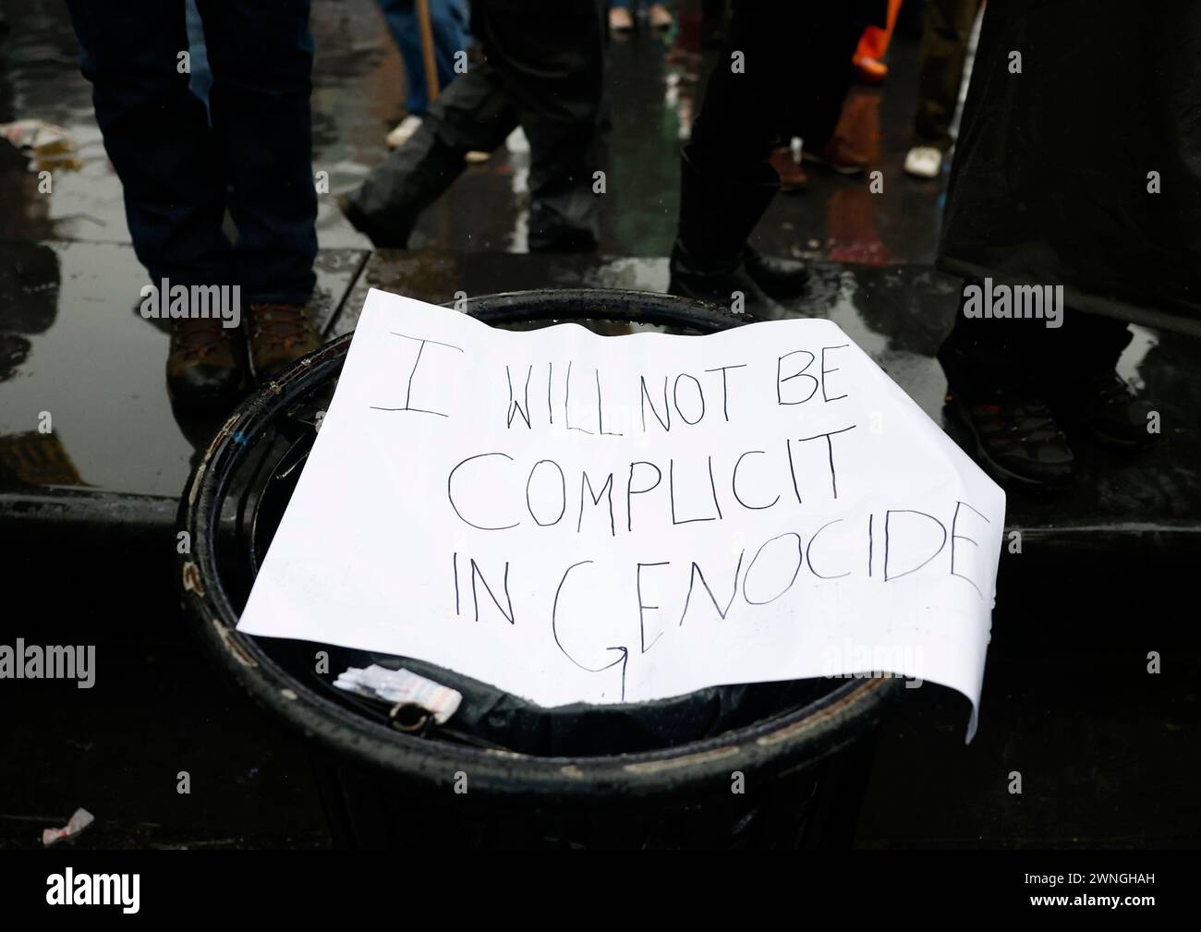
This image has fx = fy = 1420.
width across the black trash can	2 feet.
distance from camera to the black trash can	4 feet.
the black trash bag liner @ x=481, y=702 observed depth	4 feet.
